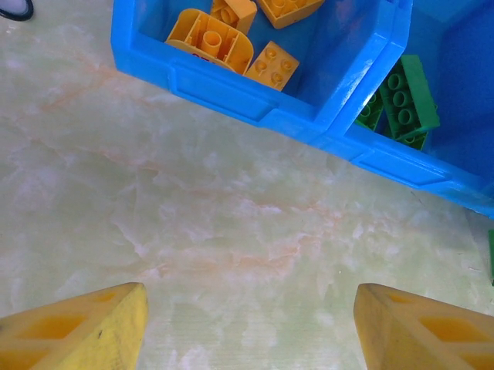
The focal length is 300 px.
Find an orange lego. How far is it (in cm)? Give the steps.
Pixel: (197, 34)
Opposite edges: (175, 23), (251, 58)
Span in pixels = √((251 − 175)² + (58 − 23)²) = 84 px
Real span ≈ 6.3 cm
Distance = focal length × real span ÷ span in pixels = 300 × 6.3 ÷ 84 = 22.5 cm
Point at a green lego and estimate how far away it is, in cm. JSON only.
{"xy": [405, 92], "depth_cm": 25.4}
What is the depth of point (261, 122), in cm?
22.7
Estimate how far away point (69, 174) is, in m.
0.214
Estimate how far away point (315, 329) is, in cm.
24.0
